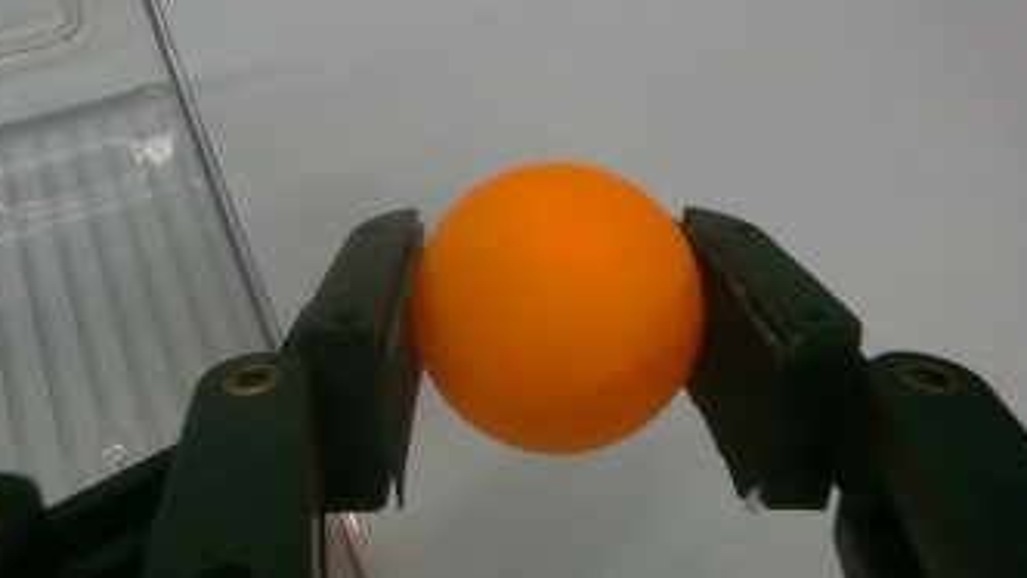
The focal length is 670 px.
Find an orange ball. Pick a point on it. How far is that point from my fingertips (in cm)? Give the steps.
Where the fingertips would meet: at (543, 267), depth ~ 11.4 cm
Orange ball: at (555, 292), depth ~ 6.8 cm
Forward = object depth - fingertip depth = 6.8 - 11.4 = -4.6 cm
Right of the fingertips ~ -0.3 cm
Down from the fingertips ~ 0.0 cm
Straight-line distance = sqrt(forward**2 + right**2 + down**2) = sqrt((-4.6)**2 + (-0.3)**2 + 0.0**2) = 4.6 cm
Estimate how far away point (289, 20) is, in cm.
26.9
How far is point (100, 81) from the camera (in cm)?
24.0
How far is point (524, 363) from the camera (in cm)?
7.1
